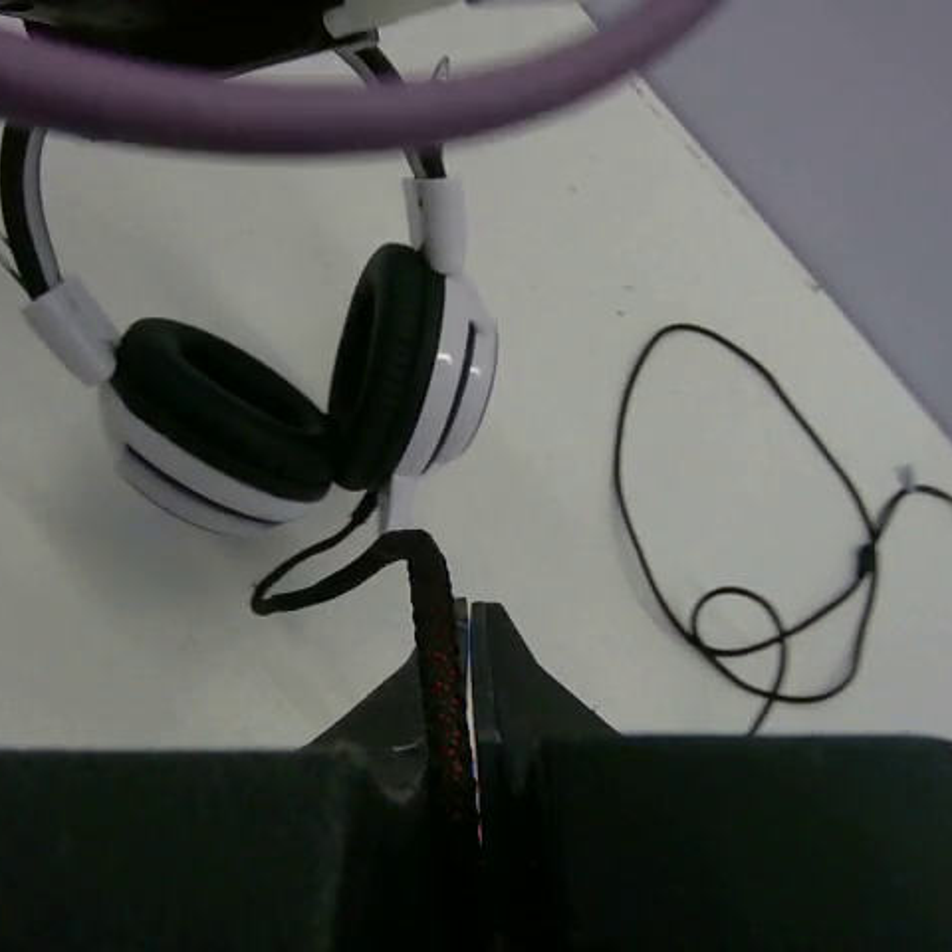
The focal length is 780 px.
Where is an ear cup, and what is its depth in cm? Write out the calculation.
Location: (389, 342)
Edges: (353, 488), (412, 251)
Apparent size = √((412 − 353)² + (488 − 251)²) = 244 px
Physical size ≈ 9.2 cm
Depth = focal length × physical size ÷ apparent size = 780 × 9.2 ÷ 244 = 29.4 cm
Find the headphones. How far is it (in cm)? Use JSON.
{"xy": [217, 441], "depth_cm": 26.7}
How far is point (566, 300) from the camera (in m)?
0.56
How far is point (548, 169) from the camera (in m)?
0.60
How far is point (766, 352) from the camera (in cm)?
62.3
